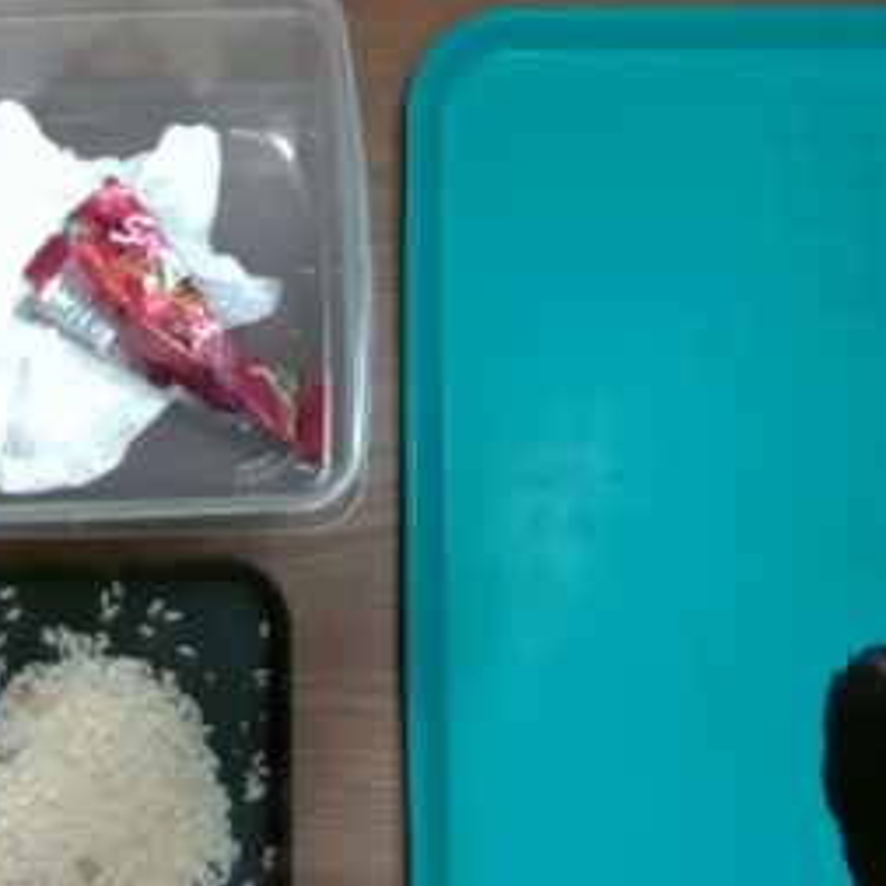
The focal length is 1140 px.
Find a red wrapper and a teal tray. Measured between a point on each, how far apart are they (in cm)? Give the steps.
Red wrapper: at (120, 299), depth ≈ 42.7 cm
Teal tray: at (712, 509), depth ≈ 45.3 cm
Difference in the image plane ≈ 24.7 cm
Depth difference = 45.3 − 42.7 = 2.6 cm
Straight-line distance = √(difference in the image plane² + depth difference²) = √(24.7² + 2.6²) = 24.8 cm
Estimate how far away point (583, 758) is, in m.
0.434
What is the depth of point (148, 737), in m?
0.440
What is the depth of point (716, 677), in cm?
43.9
